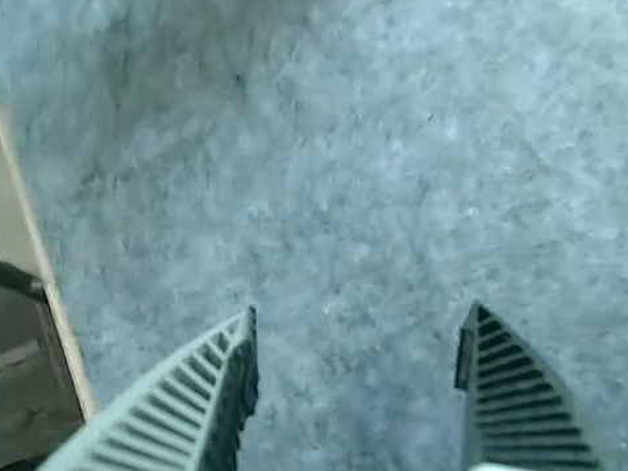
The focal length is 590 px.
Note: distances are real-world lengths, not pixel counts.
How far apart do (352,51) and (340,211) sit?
0.055 meters

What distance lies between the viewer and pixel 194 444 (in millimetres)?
90

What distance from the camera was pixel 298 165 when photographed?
0.197 metres

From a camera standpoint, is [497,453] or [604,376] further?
[604,376]

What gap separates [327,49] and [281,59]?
1.6cm

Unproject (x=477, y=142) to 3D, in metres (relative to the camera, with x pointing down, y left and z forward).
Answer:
(-0.029, -0.051, 0.184)

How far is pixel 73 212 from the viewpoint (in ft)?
0.699

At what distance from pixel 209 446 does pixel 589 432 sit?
2.24 inches

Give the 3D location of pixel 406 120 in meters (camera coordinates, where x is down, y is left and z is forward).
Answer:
(-0.037, -0.030, 0.191)

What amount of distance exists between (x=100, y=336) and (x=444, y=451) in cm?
11.7

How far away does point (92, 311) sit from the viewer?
0.206 meters

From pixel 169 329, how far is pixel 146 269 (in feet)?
0.073

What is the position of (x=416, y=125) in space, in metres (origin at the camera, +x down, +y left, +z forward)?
(-0.035, -0.033, 0.190)

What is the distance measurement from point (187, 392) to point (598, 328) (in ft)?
0.404

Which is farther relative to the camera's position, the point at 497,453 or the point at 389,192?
the point at 389,192

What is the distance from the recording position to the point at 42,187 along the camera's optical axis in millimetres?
217

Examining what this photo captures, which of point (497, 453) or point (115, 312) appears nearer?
point (497, 453)

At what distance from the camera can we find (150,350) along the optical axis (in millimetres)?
198

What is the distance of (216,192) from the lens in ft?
0.663

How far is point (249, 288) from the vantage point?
19.4cm

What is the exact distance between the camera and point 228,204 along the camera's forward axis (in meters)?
0.200
